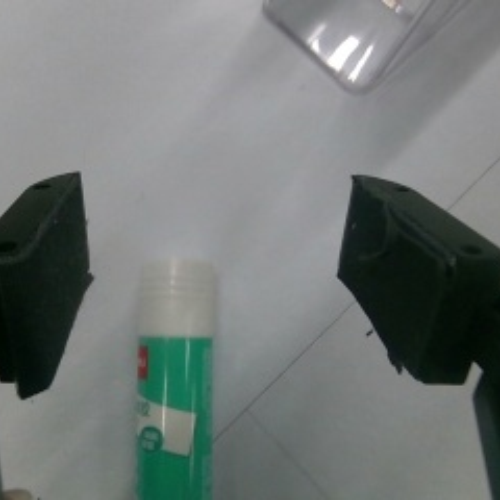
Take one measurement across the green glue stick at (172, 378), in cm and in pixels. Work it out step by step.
Real size ≈ 2.3 cm
Edge pixels: (139, 378), (212, 380)
Apparent size = sqrt((212 - 139)^2 + (380 - 378)^2) = 73 px
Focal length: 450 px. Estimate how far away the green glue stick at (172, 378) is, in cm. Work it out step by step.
Distance = focal length * real size / apparent size = 450 * 2.3 / 73 = 14.2 cm
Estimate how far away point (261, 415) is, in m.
0.158
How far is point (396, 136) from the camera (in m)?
0.175
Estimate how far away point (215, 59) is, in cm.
18.4
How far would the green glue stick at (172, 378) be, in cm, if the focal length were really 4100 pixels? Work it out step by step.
Distance = focal length * real size / apparent size = 4100 * 2.3 / 73 = 129.2 cm
